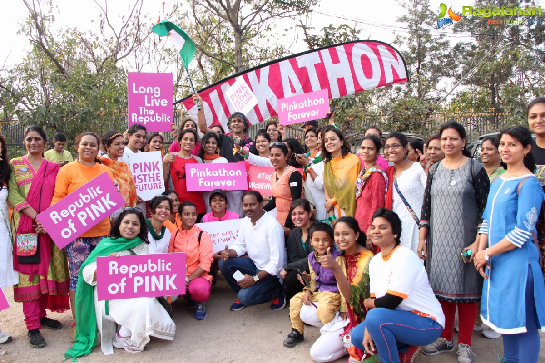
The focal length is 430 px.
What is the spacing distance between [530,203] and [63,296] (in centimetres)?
425

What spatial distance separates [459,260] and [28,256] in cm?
383

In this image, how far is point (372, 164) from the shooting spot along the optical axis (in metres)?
4.03

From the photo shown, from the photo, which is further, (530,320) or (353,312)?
(353,312)

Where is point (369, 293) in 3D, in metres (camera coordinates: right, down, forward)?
(0.77, 0.89, 3.39)

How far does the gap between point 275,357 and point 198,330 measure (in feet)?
3.21

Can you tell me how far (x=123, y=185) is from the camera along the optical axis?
15.2ft

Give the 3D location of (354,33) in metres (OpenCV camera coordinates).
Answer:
(1.99, -3.60, 10.41)

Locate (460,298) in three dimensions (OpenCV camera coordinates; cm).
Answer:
(146, 91, 332)

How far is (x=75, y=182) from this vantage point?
418cm

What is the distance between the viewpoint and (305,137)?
562 cm

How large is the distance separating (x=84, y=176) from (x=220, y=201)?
5.20ft

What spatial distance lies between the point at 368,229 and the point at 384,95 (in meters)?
23.1

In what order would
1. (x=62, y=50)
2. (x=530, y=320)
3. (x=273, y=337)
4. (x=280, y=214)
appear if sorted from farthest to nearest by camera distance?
1. (x=62, y=50)
2. (x=280, y=214)
3. (x=273, y=337)
4. (x=530, y=320)

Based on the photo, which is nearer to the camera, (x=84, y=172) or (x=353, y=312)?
(x=353, y=312)

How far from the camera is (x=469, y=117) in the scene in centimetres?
1312

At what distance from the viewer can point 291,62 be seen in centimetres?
695

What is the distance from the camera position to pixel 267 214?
4.80 metres

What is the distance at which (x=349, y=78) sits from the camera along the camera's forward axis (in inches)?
274

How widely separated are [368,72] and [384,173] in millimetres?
3493

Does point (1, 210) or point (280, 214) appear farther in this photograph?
point (280, 214)

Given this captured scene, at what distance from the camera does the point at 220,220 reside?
5156 millimetres

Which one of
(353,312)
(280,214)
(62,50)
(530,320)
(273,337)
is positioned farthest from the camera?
(62,50)
